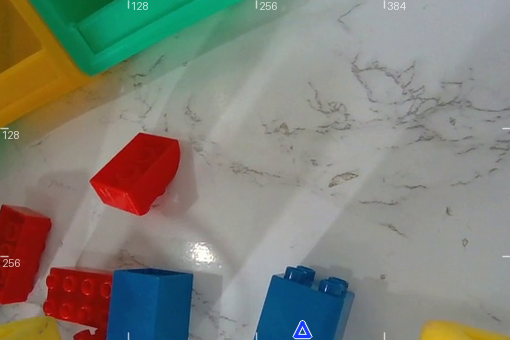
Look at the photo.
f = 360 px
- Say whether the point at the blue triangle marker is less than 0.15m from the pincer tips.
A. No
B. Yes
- B.
